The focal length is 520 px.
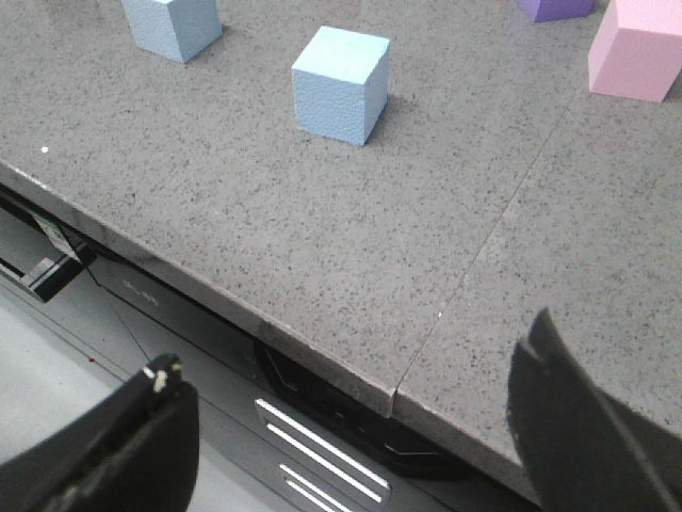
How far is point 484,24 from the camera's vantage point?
1.763ft

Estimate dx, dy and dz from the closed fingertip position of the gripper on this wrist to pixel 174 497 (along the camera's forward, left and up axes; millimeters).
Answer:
(-13, 35, -18)

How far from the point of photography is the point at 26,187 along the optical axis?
428 millimetres

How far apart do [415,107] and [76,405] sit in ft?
3.51

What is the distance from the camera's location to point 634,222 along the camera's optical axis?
37.6cm

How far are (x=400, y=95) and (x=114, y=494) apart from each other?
17.06 inches

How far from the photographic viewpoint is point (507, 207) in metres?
0.39

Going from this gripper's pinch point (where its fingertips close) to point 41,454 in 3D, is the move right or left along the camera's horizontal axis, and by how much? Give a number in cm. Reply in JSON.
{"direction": "left", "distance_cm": 4.6}

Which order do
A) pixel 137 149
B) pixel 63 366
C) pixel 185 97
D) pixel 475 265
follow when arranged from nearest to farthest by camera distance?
pixel 475 265 < pixel 137 149 < pixel 185 97 < pixel 63 366

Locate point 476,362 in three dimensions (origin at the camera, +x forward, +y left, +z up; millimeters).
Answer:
(313, -83, -70)

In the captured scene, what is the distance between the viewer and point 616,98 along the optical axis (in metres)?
0.46

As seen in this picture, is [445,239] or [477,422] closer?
[477,422]

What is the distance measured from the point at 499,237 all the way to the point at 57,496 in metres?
0.34

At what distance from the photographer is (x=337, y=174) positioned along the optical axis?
0.41 m

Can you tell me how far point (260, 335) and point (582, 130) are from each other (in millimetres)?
308

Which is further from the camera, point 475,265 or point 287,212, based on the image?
point 287,212

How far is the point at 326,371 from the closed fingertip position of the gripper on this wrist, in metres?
0.22

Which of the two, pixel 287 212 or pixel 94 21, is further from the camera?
pixel 94 21

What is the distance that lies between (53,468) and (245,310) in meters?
0.27

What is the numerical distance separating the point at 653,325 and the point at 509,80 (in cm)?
25.5

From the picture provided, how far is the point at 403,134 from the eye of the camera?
0.44 m

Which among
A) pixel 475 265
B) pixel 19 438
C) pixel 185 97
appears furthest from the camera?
pixel 19 438

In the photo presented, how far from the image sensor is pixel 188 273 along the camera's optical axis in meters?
0.36

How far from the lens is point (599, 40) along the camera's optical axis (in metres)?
0.47

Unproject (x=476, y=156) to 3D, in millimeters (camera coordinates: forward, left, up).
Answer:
(420, -111, 70)

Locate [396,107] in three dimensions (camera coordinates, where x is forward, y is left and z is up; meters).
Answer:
(0.459, -0.052, 0.119)

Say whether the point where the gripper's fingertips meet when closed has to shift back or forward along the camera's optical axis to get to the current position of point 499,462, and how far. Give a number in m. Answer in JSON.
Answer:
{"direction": "forward", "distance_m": 0.171}
